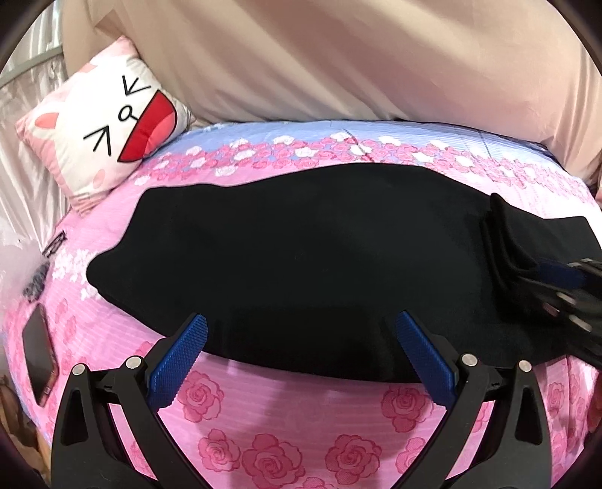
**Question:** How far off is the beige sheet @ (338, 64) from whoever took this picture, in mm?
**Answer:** 318

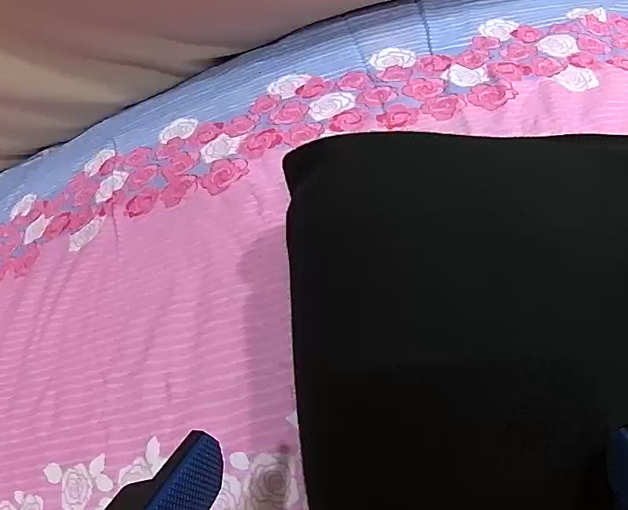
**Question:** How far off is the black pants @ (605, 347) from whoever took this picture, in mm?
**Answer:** 115

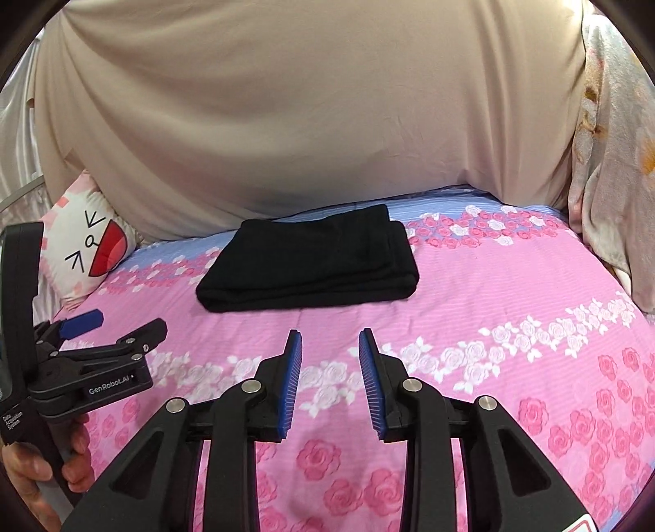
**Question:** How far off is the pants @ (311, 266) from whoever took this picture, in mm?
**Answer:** 328

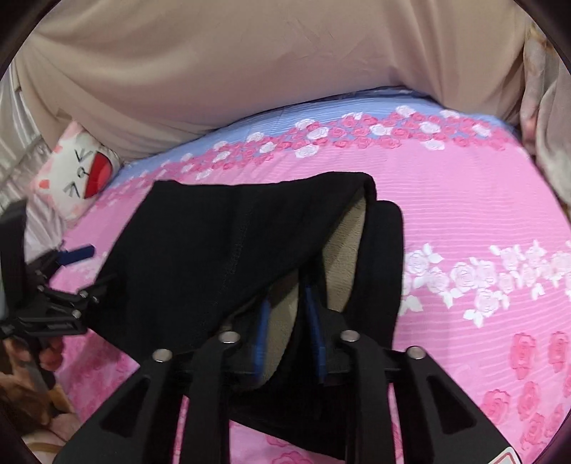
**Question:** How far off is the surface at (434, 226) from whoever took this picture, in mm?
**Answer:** 172

